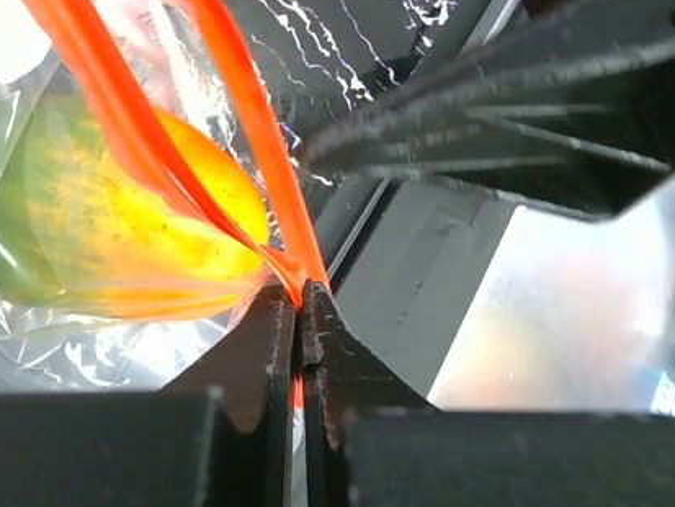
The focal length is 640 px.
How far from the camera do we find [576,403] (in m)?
0.632

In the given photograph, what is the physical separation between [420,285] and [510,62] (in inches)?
14.35

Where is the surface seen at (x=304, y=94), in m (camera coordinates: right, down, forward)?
(-0.021, -0.102, 0.401)

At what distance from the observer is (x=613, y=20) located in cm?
11.0

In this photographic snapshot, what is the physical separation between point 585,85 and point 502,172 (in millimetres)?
32

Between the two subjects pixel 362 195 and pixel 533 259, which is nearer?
pixel 362 195

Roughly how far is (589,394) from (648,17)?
602 millimetres

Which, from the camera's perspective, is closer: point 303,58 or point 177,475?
point 177,475

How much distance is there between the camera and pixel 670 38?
10.6cm

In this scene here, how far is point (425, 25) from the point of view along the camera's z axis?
0.477 meters

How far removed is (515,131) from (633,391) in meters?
0.662

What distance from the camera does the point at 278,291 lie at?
0.137 meters

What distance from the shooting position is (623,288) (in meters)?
0.691

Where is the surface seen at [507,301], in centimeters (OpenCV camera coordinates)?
(14.4, 4.0, 55.3)

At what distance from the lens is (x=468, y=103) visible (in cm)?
12.1

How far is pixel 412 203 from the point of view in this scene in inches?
18.49

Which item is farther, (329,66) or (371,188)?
(371,188)
